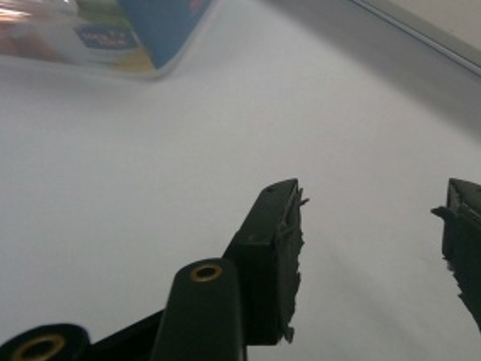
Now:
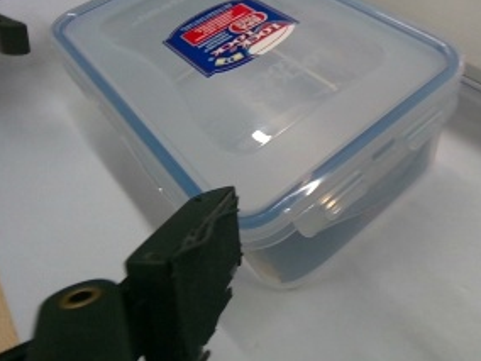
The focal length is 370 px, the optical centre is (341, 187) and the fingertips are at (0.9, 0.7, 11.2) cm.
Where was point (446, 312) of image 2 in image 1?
[402, 283]
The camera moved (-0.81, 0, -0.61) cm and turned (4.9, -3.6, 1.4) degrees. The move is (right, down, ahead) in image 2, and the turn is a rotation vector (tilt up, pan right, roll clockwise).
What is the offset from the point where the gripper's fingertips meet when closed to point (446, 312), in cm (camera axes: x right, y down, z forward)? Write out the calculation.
Match in image 1: (402, 283)
Lens distortion: small
Without the rotation = (402, 283) rotated by (-4.9, 3.6, -1.4) degrees = (431, 317)
Disparity in x = 431 - 446 = -15 px
Pixels from centre = 431 - 341 = 90 px
Depth = (focal length * move right - pixels from centre * move ahead) / disparity = (370 * (-0.81) - 90 * (-0.61)) / (-15) = (-299.7 - (-54.9)) / (-15) = -244.8 / (-15) = 16.3 cm
Right of the camera = (x - centre x) * depth / focal length = (446 - 341) * 16.3 / 370 = 4.6 cm
Down from the camera = (y - centre y) * depth / focal length = (312 - 187) * 16.3 / 370 = 5.5 cm
Offset = (right, down, depth) - fingertips = (4.6, 5.5, 16.3) - (0.9, 0.7, 11.2) = (3.7, 4.8, 5.1) cm
Between the fingers? no
